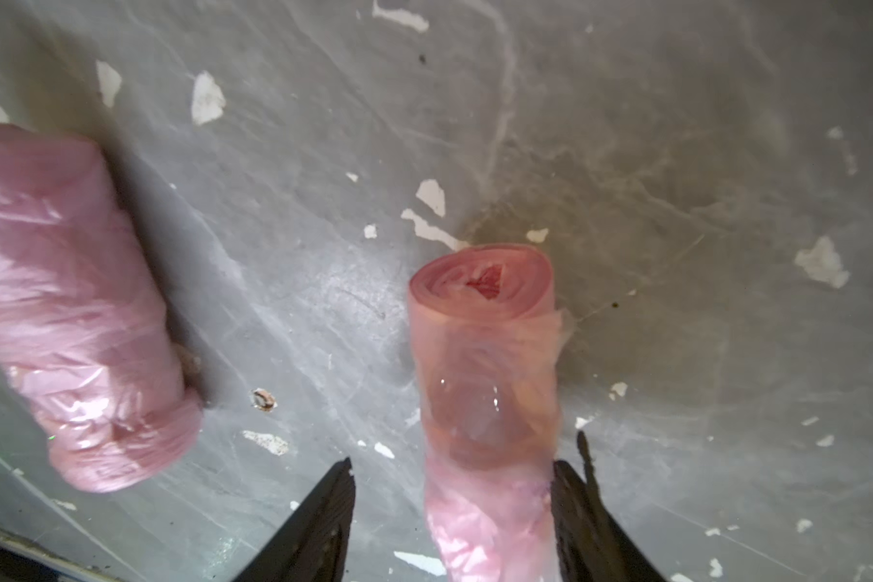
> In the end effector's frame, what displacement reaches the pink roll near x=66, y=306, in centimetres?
left: 10.2 cm, up: 4.6 cm, forward: 1.4 cm
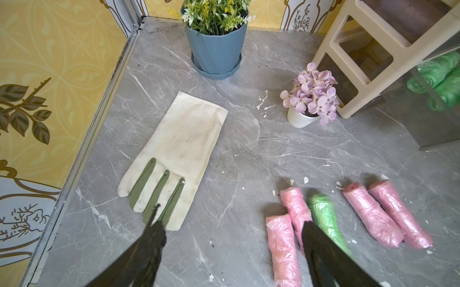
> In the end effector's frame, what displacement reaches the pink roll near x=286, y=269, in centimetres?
right: 8.2 cm, down: 18.3 cm, forward: 6.9 cm
